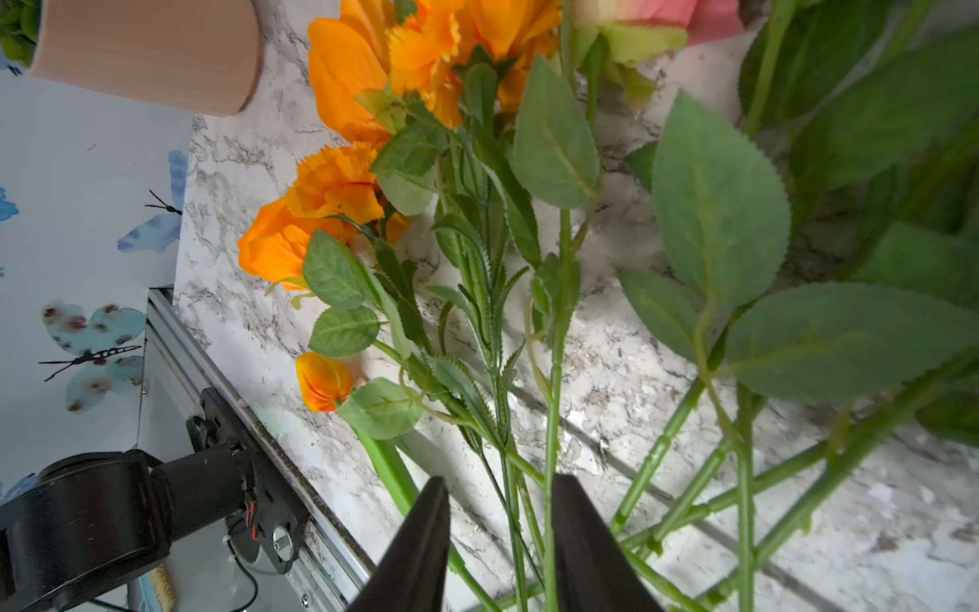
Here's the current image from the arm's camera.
how should u move the fingers to reach the thin green stem at (780,22) (side, height, depth)
(A) right 9.3cm; down 11.5cm; forward 7.6cm
(B) right 9.3cm; up 11.5cm; forward 7.6cm
(C) left 9.3cm; up 11.5cm; forward 7.6cm
(D) left 9.3cm; down 11.5cm; forward 7.6cm
Answer: (B) right 9.3cm; up 11.5cm; forward 7.6cm
how much do we shift the wrist sideways to center the fingers on the large leaf at (556,154)
(A) right 2.2cm
(B) left 2.2cm
Answer: (A) right 2.2cm
depth from camera for the large leaf at (556,154)
(A) 112.7cm
(B) 25.7cm
(C) 53.8cm
(D) 12.3cm
Answer: (D) 12.3cm
In the image seen by the wrist camera, must the arm shift upward or downward to aim at the large leaf at (556,154)?
(A) down
(B) up
Answer: (B) up
